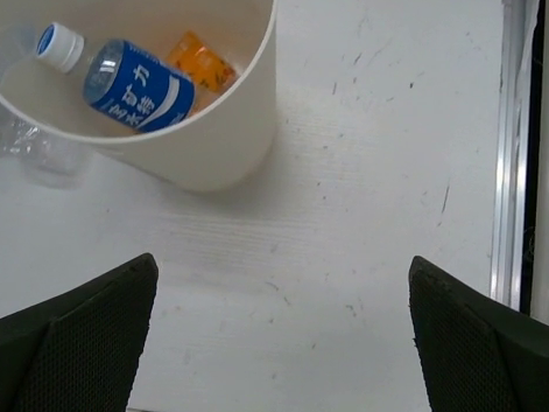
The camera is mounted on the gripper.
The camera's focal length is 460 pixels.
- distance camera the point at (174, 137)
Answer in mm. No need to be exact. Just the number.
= 272
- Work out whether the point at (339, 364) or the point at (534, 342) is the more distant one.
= point at (339, 364)
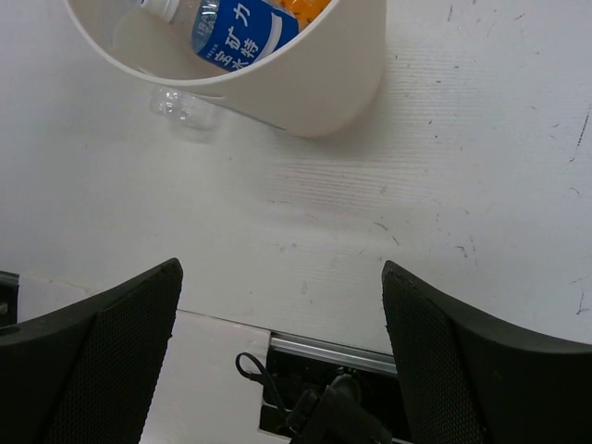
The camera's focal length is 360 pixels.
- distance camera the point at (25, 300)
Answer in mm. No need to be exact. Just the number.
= 554
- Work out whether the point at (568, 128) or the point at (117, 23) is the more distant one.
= point at (568, 128)
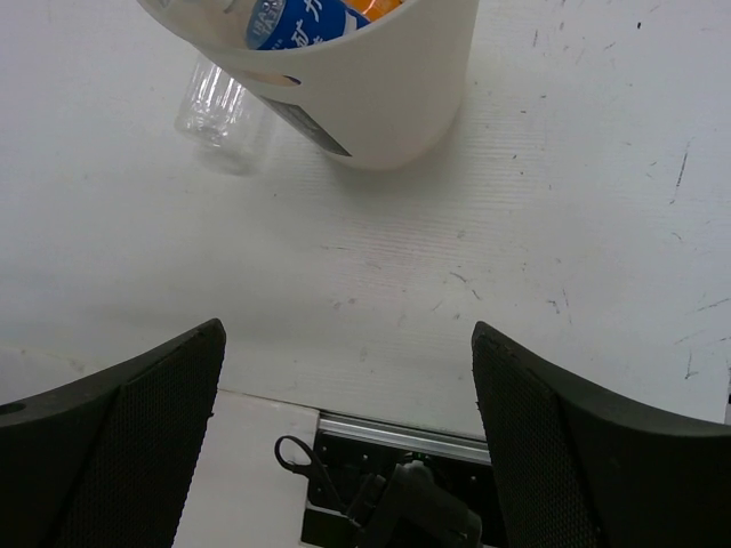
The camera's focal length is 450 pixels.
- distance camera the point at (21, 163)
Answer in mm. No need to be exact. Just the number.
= 513
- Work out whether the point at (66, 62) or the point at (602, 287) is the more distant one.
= point at (66, 62)
